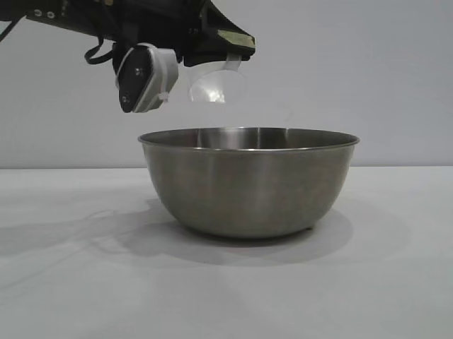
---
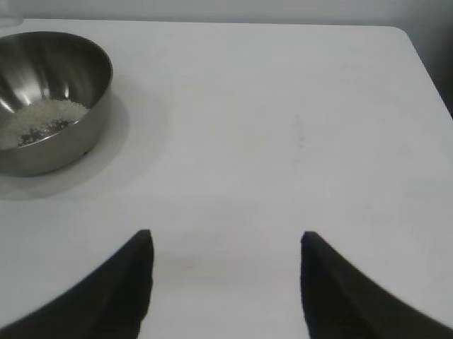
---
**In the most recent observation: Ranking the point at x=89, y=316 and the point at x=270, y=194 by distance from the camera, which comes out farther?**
point at x=270, y=194

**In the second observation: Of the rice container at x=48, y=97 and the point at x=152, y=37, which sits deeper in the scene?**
point at x=152, y=37

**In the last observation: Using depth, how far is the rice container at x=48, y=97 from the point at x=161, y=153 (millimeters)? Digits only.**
193

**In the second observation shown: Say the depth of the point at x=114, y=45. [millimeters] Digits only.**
633

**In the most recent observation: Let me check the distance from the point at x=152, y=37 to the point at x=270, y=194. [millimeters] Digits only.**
394

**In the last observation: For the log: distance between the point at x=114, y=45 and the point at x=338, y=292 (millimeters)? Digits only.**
634

